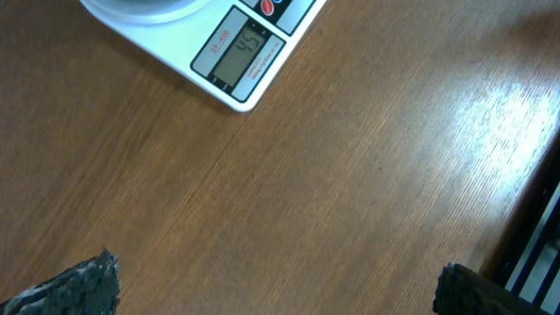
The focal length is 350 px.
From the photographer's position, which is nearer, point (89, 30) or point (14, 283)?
point (14, 283)

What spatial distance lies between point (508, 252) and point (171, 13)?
1.171 ft

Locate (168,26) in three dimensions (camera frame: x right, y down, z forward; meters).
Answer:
(-0.094, -0.111, 0.292)

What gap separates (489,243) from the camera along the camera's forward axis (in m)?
0.31

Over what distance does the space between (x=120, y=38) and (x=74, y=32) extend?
1.63 inches

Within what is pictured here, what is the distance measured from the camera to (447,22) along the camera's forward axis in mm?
330

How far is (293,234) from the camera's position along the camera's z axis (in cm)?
30.0

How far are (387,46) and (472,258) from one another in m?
0.21

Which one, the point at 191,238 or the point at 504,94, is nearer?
the point at 191,238

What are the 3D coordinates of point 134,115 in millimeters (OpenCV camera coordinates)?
(-128, -37, 304)

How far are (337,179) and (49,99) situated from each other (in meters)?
0.26

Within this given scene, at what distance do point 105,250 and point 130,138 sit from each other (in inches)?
3.80

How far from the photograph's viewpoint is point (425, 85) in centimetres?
32.2

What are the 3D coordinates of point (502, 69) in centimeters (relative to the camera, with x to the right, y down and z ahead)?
(21.4, -8.5, 32.8)

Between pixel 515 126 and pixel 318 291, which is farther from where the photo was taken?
pixel 515 126

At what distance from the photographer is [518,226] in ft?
1.02

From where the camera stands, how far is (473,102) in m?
0.32

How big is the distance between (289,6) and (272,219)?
7.40 inches

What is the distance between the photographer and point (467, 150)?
317 millimetres

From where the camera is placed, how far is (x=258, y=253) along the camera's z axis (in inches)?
11.66

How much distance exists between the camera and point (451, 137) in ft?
1.04
